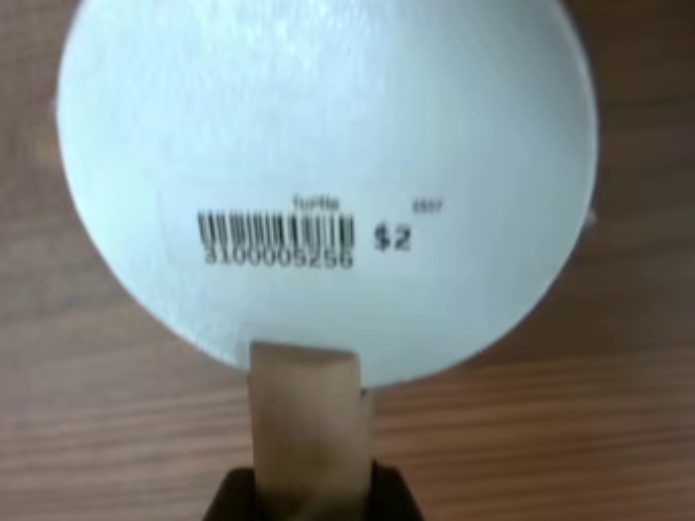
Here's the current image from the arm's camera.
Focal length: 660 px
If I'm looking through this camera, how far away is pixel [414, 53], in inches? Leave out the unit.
2.5
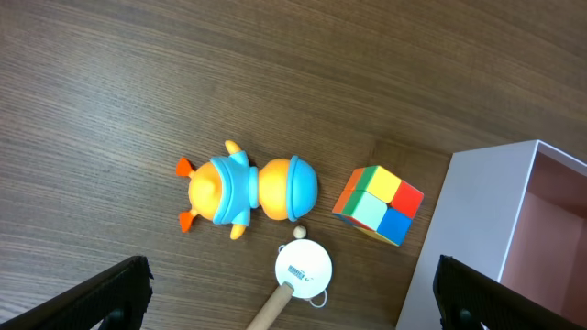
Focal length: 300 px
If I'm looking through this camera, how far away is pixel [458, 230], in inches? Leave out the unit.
10.4
